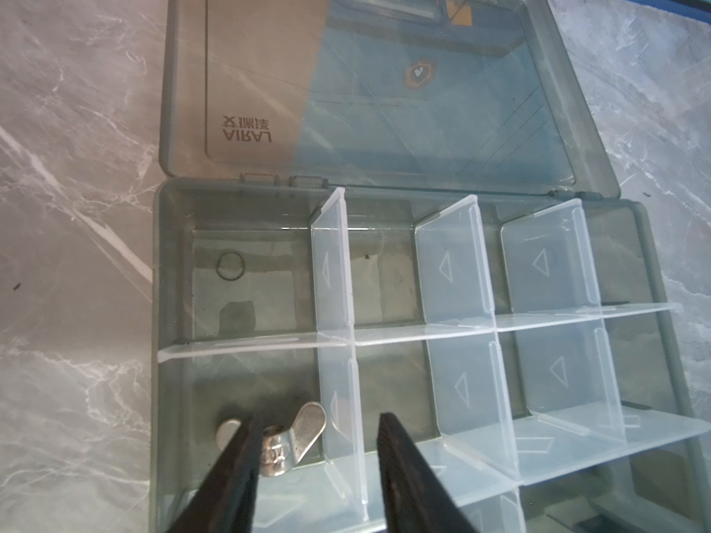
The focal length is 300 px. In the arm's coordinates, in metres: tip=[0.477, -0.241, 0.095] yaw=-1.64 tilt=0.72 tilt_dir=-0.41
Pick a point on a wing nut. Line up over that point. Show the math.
Wing nut: at (292, 443)
Going straight down, the gripper lands at: (279, 389)
Gap right in the picture ≈ 0.002 m
Gap up in the picture ≈ -0.019 m
Picture right, in the arm's axes = (cos(yaw), sin(yaw)) = (cos(-1.64), sin(-1.64)) = (-0.069, -0.998)
Picture up, in the arm's axes = (-sin(yaw), cos(yaw)) = (0.998, -0.069)
Move = gap right · picture right + gap up · picture up = 0.002 · (-0.069, -0.998) + (-0.019) · (0.998, -0.069) = (-0.019, -0.001) m
Goal = tip + move = (0.477, -0.241) + (-0.019, -0.001) = (0.458, -0.242) m
Distance to move = √((-0.019)² + (-0.001)²) = 0.019 m
Lined up to begin with (within 0.02 m)? 0.019 < 0.02, so yes
